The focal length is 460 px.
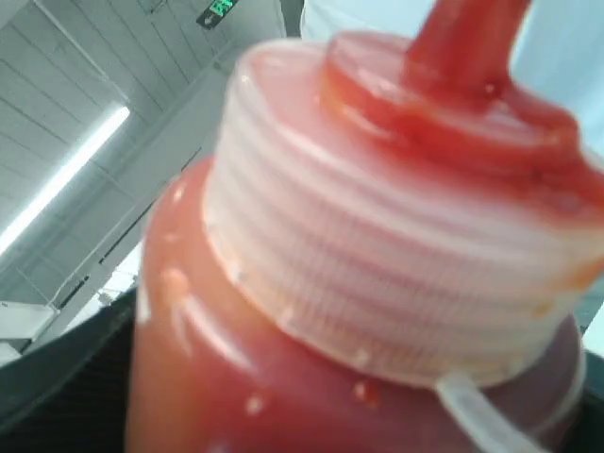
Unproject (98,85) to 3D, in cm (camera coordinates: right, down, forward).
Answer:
(-145.1, -86.9, 334.0)

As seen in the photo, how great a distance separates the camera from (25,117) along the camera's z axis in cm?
298.2

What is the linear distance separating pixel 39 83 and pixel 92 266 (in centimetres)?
228.9

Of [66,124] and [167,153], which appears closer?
[66,124]

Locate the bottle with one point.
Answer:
(282,396)

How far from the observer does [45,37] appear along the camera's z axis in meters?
2.81

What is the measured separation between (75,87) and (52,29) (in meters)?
0.45

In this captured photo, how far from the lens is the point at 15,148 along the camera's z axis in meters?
3.04

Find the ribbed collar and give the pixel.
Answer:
(377,226)

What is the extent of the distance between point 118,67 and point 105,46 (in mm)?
221

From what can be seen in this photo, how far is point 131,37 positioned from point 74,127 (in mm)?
765

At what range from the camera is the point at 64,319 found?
4601 millimetres

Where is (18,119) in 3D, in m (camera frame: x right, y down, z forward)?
(-1.781, -0.553, 2.947)

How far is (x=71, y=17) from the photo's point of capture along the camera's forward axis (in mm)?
2869

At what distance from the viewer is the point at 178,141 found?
455.6 centimetres

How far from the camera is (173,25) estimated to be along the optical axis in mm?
3594

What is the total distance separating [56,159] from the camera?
3378 millimetres

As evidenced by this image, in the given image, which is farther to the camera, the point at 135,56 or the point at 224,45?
the point at 224,45
